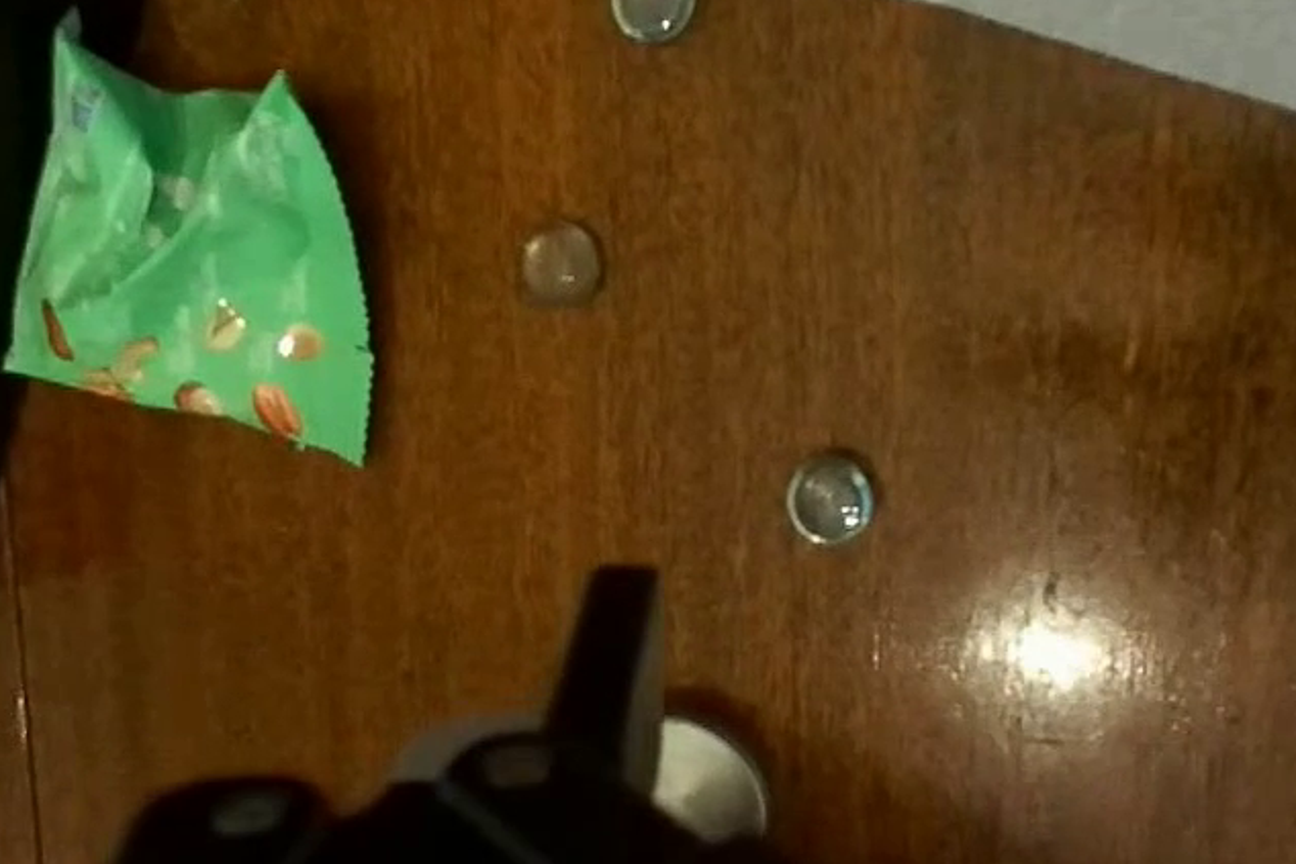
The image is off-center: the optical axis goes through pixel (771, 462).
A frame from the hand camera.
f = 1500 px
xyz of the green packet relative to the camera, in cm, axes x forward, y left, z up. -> 32.5, 12.4, 4.6
